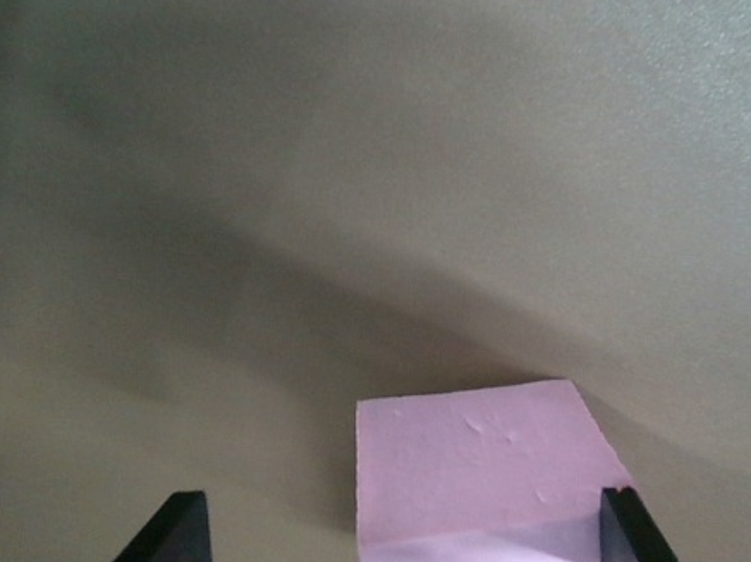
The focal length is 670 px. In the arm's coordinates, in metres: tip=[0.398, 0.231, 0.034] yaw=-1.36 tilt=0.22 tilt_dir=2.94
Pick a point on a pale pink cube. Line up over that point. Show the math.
Pale pink cube: at (471, 521)
Where the gripper would land: (405, 497)
Gap right in the picture ≈ 0.017 m
Gap up in the picture ≈ 0.009 m (measured parallel to the ground, though from here the point appears below the landing spot)
Picture right, in the arm's axes = (cos(yaw), sin(yaw)) = (cos(-1.36), sin(-1.36)) = (0.209, -0.978)
Picture up, in the arm's axes = (-sin(yaw), cos(yaw)) = (0.978, 0.209)
Move = gap right × picture right + gap up × picture up = 0.017 × (0.209, -0.978) + 0.009 × (0.978, 0.209) = (0.012, -0.015) m
New position = tip + move = (0.398, 0.231) + (0.012, -0.015) = (0.410, 0.216) m
Length of the move = √(0.012² + (-0.015)²) = 0.019 m
Lined up to begin with (within 0.02 m)? 0.019 < 0.02, so yes
